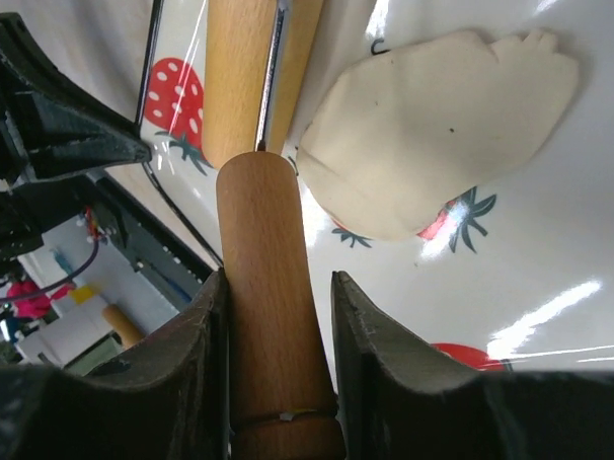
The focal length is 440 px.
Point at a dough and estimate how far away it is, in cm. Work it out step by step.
Pixel: (438, 115)
Edges: (393, 50), (480, 183)
Span in the image = sqrt((480 - 393)**2 + (183 - 50)**2) = 159 px
Physical span ~ 5.7 cm
Depth = focal length * physical span / span in the image = 440 * 5.7 / 159 = 15.8 cm
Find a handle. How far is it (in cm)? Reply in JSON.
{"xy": [283, 398], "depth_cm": 10.1}
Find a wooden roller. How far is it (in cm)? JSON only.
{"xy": [241, 3], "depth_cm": 14.6}
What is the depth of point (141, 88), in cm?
29.1
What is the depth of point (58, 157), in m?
0.302
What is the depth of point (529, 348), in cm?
19.1
